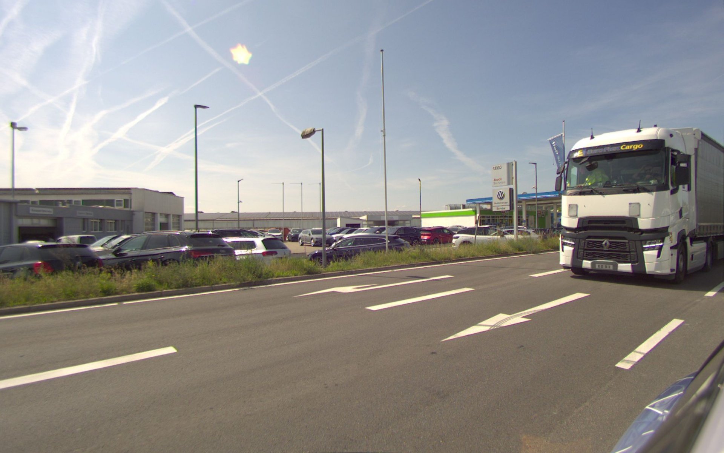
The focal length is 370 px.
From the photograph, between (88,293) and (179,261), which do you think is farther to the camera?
(179,261)

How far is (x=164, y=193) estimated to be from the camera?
192 feet

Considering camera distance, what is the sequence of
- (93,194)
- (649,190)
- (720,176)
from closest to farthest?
(649,190), (720,176), (93,194)

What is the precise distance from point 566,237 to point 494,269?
222cm

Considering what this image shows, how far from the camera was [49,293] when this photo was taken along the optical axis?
6847 millimetres

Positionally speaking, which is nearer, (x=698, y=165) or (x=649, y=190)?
(x=649, y=190)

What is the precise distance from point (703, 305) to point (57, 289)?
11744mm

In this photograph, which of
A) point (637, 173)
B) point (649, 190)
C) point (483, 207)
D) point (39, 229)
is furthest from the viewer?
point (483, 207)

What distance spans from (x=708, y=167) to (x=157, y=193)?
56.4m

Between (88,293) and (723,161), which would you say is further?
(723,161)

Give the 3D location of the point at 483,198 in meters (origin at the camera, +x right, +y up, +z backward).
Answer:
(19.12, 3.46, -56.54)

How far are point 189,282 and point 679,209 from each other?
11.3 metres

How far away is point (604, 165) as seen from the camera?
35.0 ft

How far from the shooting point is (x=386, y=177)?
1413 centimetres

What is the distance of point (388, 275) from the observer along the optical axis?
10.3 m

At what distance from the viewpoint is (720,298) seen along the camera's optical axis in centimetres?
734

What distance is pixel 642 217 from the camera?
882 cm

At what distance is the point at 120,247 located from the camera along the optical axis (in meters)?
10.0

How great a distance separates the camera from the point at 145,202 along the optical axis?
4884 centimetres

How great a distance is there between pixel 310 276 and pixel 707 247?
11.5 m

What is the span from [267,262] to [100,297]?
3.87m

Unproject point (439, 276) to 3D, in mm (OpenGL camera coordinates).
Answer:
(2229, -1423, -10113)

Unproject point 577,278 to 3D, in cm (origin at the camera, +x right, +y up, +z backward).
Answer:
(574, -141, -975)
